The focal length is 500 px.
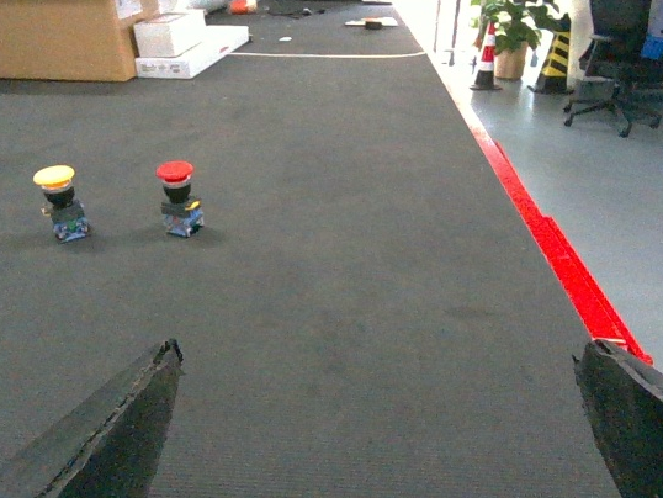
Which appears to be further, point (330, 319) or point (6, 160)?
point (6, 160)

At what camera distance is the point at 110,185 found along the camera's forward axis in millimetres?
684

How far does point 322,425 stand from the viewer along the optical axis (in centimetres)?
35.1

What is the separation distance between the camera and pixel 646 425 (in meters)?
0.08

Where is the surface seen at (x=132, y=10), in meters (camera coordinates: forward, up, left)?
(1.164, 0.568, 0.474)

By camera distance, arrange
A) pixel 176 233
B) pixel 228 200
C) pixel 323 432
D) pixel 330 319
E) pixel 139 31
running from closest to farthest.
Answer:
pixel 323 432, pixel 330 319, pixel 176 233, pixel 228 200, pixel 139 31

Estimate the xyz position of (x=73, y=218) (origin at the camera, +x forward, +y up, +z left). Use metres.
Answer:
(0.541, 0.033, 0.283)

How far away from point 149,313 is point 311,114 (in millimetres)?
631

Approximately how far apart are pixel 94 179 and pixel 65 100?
468 millimetres

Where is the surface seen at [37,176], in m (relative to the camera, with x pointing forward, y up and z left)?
(0.519, 0.076, 0.310)

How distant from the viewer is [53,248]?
1.772 ft

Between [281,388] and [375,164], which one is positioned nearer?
[281,388]

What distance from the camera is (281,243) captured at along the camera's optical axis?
0.56 meters

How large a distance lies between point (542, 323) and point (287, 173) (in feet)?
1.39

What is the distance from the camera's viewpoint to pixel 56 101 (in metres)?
1.04

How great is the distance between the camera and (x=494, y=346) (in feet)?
1.37

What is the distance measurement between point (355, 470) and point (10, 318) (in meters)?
0.34

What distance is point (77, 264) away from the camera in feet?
1.69

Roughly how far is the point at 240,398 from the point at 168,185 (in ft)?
0.86

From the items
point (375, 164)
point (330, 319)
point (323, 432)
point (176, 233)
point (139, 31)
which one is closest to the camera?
point (323, 432)

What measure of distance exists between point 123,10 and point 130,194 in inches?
27.53

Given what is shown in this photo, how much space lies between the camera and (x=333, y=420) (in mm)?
354
